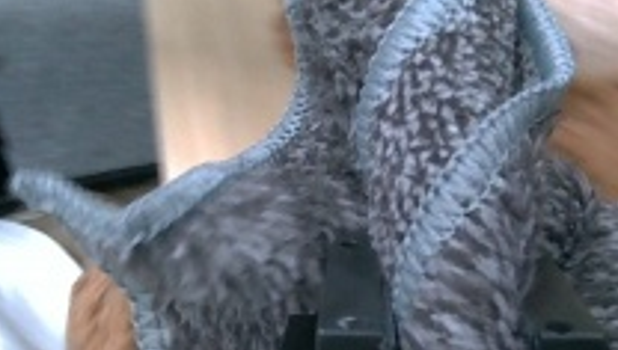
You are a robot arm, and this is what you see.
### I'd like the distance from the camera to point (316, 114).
It's about 127mm away.

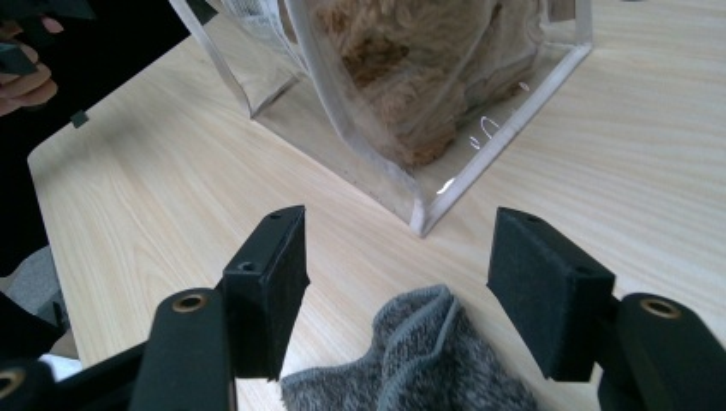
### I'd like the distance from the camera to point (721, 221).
It's about 183mm away.

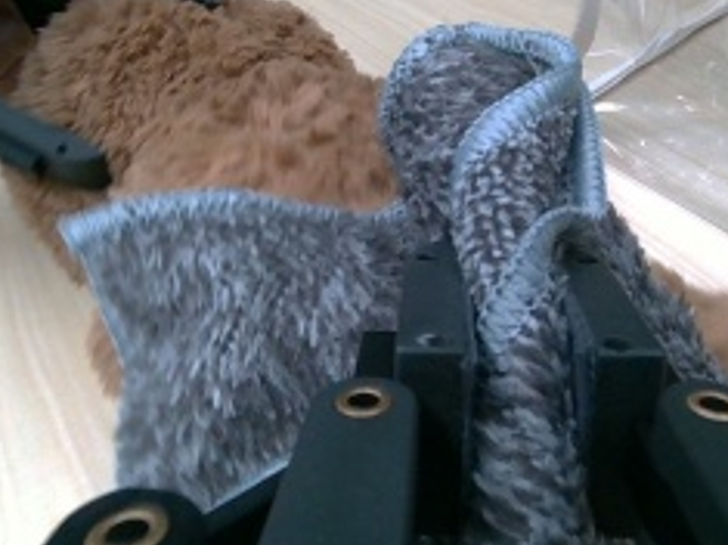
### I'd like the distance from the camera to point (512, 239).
It's about 94mm away.

